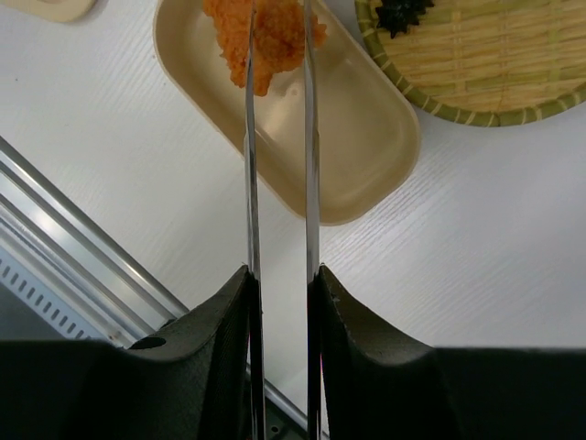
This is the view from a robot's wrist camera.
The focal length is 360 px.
- Is the distance from the camera to the spot at pixel (385, 254) greater than the distance to the orange chunks at (273, 32)?
- yes
- Can you tell how far the spot at pixel (542, 193) is from the camera? Reply in plain English.
- The spot at pixel (542, 193) sits about 0.251 m away.
- From the camera, how far is the spot at pixel (309, 189)? Reply in plain English.
- Approximately 0.268 m.
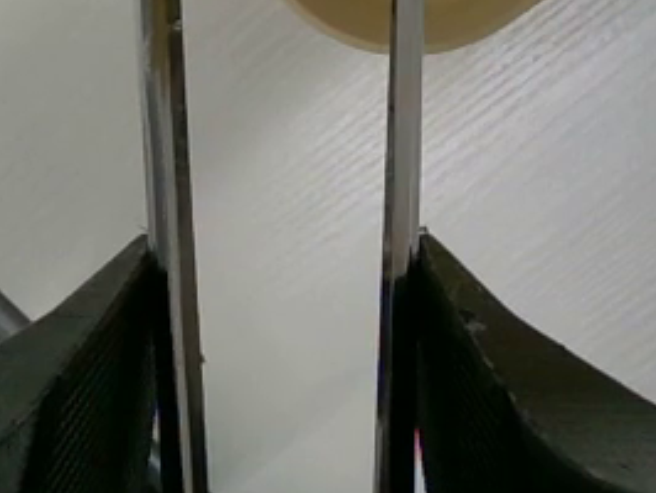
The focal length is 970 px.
- Is the distance from the camera to the spot at pixel (55, 467) greater than the distance to the spot at pixel (220, 35)?
- no
- Can you tell how far the spot at pixel (334, 479) is from the camera? Reply in plain English.
- The spot at pixel (334, 479) sits about 0.348 m away.
- From the camera, how far is the spot at pixel (393, 134)? Reply in plain English.
- Approximately 0.279 m.
